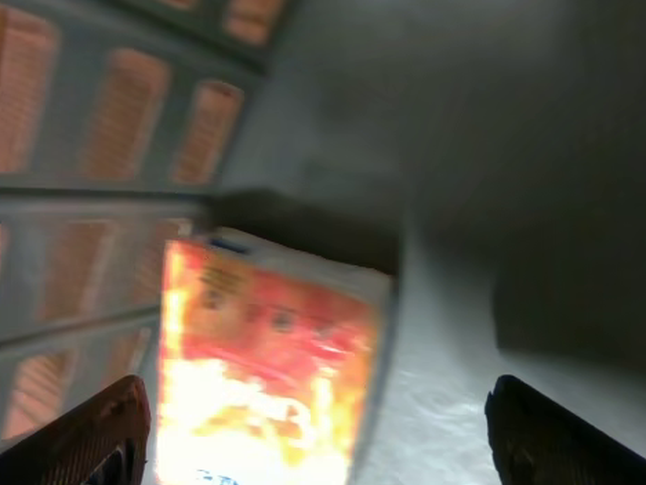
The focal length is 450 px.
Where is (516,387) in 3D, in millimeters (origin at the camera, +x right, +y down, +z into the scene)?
(37, 28, 86)

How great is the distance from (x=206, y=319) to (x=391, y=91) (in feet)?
0.230

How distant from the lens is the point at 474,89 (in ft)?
0.332

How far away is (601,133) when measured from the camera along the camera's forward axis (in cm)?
9.3

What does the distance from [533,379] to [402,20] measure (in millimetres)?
89

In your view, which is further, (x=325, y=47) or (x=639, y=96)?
(x=325, y=47)

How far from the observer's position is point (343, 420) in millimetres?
103

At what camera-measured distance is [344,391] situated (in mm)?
102

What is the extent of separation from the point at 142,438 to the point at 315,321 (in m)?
0.044

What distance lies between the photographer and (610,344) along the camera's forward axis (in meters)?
0.099

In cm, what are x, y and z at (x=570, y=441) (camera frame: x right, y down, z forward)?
(3.7, 3.0, 6.7)

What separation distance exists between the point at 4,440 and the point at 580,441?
0.129 meters

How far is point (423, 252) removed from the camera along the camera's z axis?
0.365 ft

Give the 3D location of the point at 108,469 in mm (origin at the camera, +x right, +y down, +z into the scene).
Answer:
(-39, 41, 79)

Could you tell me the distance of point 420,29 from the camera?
103 millimetres

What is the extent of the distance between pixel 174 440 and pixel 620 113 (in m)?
0.130

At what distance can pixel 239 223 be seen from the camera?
0.128 meters

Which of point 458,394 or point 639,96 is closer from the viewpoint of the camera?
point 639,96

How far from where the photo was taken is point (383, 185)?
0.112 m
